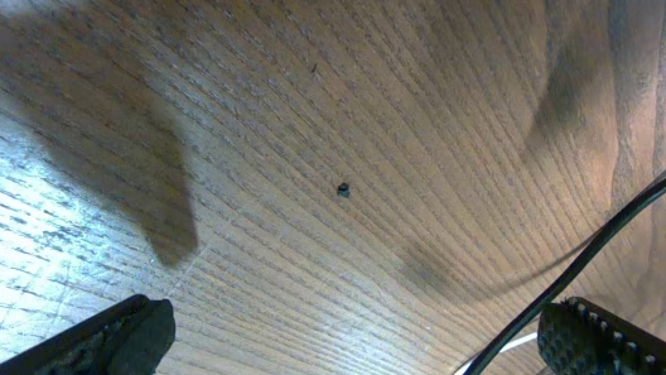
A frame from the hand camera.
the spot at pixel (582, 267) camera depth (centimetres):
17.6
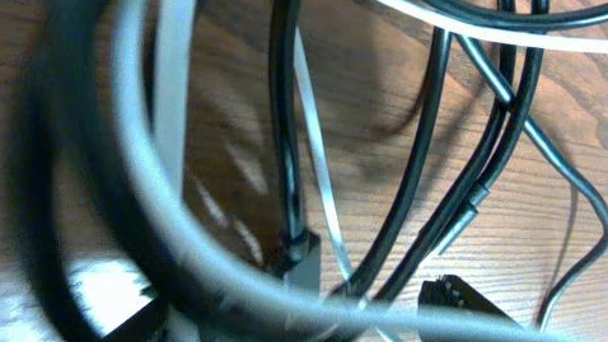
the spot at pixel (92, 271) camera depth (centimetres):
9.5
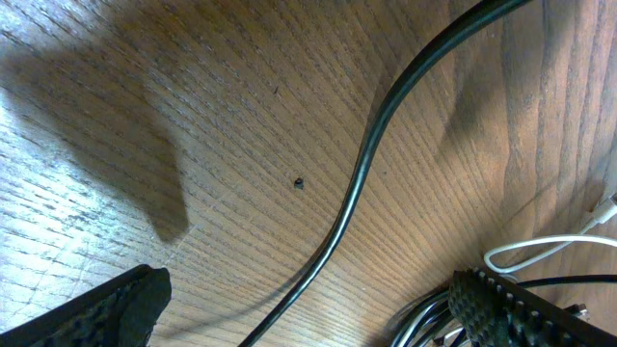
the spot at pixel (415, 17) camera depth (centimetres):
8.8
